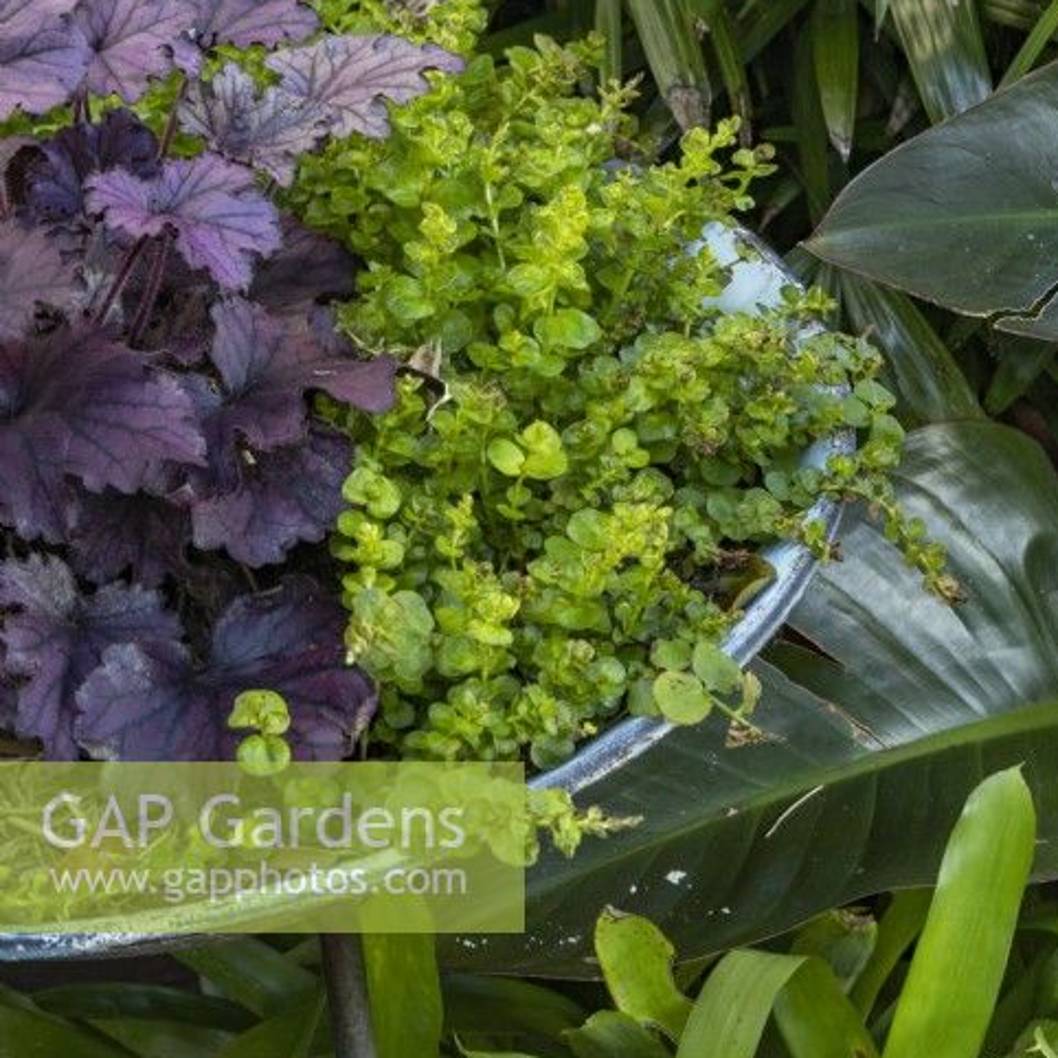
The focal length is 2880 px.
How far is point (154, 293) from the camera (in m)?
1.257
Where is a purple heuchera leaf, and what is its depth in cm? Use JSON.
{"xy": [235, 663], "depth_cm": 122.1}
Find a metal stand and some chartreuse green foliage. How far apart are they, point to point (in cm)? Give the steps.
Metal stand: pixel (352, 1037), depth ~ 146.5 cm
Chartreuse green foliage: pixel (571, 411), depth ~ 133.5 cm
Gap in the image plane ~ 33.6 cm
Depth gap = 146.5 - 133.5 = 13.0 cm
Straight-line distance = sqrt(gap in the image plane**2 + depth gap**2) = sqrt(33.6**2 + 13.0**2) = 36.0 cm
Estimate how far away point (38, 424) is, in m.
1.196
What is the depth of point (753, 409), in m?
1.318
